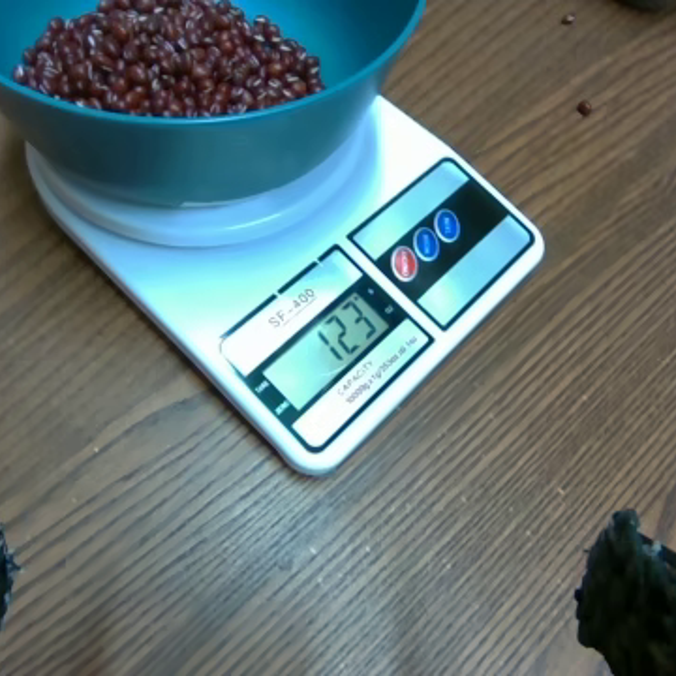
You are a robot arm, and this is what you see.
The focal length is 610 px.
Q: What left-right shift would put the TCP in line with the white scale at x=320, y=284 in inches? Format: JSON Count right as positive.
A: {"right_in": 0.2}
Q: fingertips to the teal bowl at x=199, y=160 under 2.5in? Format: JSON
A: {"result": false}
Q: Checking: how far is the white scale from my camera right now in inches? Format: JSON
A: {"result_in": 9.5}
